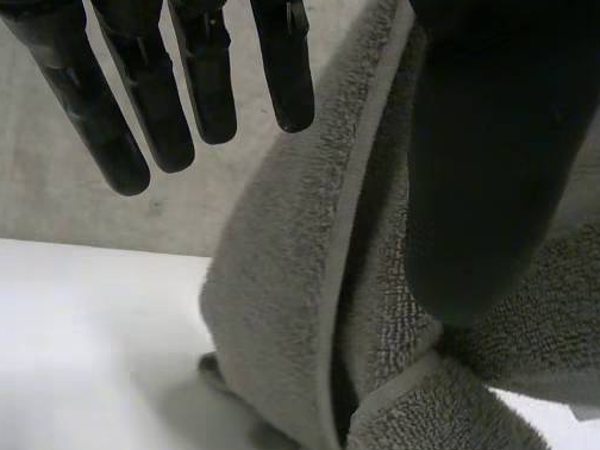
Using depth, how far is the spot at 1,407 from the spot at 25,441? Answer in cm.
Just about 3.8 cm.
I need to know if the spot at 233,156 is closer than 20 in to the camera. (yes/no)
no
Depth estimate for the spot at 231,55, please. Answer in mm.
I'd say 737 mm.
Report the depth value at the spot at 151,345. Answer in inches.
17.4 in or so.
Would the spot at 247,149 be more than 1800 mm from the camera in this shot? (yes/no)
no
